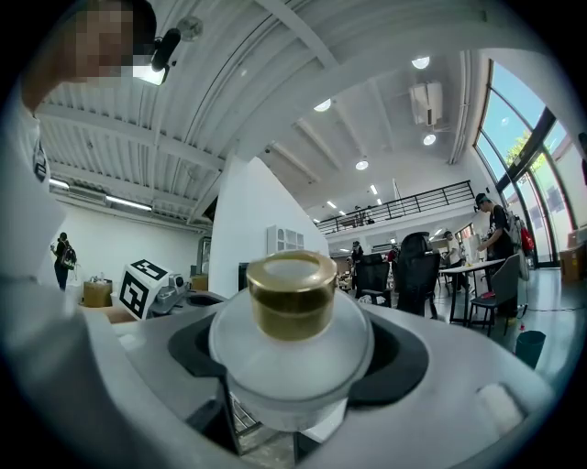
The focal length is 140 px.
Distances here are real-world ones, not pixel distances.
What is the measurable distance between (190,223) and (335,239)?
5756mm

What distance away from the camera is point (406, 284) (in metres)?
0.748

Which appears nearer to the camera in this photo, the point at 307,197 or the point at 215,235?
the point at 215,235

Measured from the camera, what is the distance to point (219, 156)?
1700mm

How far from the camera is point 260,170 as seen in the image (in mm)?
3003

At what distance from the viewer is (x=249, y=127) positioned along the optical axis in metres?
1.267

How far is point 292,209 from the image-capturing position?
3592 millimetres

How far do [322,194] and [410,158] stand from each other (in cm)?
451.3

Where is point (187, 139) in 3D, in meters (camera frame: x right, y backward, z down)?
(-1.358, -1.297, -1.224)

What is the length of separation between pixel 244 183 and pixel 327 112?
4377 mm

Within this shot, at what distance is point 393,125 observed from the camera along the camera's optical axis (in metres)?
3.519

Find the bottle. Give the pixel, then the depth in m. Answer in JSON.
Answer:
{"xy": [292, 310], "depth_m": 0.060}

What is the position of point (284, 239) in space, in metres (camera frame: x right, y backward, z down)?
(-0.180, -2.834, 0.097)

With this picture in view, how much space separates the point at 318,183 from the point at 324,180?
0.326m

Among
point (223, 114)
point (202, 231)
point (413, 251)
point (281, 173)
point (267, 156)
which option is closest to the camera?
point (413, 251)

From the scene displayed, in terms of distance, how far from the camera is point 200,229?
362.9cm

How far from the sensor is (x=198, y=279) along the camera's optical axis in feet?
6.101

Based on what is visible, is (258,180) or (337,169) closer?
(258,180)
